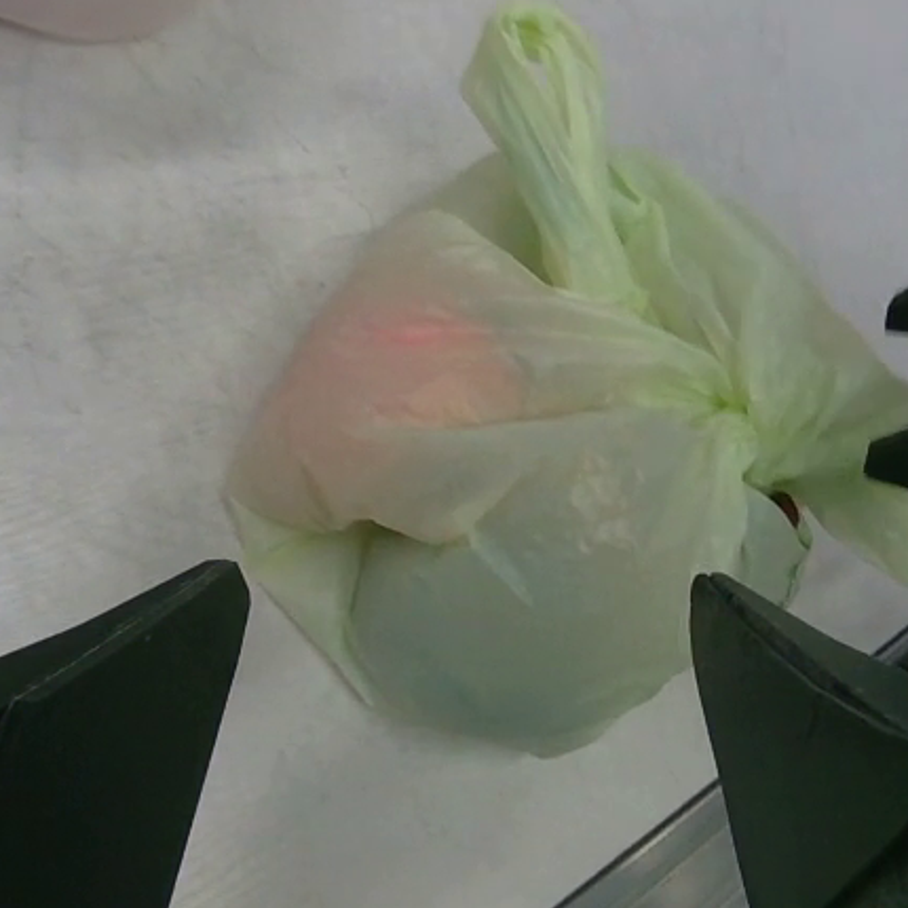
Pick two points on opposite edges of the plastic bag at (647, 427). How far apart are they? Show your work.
Physical size ≈ 21.7 cm
Endpoints: (364, 698), (804, 278)
Size in pixels = sqrt((804 - 364)^2 + (698 - 278)^2) = 608 px
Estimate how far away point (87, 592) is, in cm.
26.2
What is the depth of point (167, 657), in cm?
11.8
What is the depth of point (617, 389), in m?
0.252
